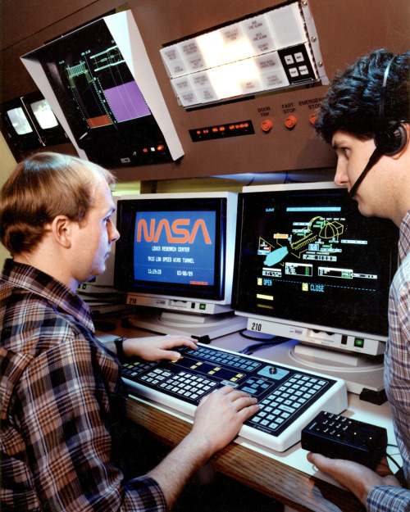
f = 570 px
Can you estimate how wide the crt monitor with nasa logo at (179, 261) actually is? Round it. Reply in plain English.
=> Something like 0.4m.
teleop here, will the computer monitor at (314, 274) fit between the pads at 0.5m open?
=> yes
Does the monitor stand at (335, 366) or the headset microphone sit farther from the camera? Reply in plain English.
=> The monitor stand sits farther back.
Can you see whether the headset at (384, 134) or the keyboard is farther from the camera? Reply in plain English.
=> Farther: the keyboard
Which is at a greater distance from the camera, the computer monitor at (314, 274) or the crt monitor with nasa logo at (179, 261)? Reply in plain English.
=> I think the crt monitor with nasa logo.
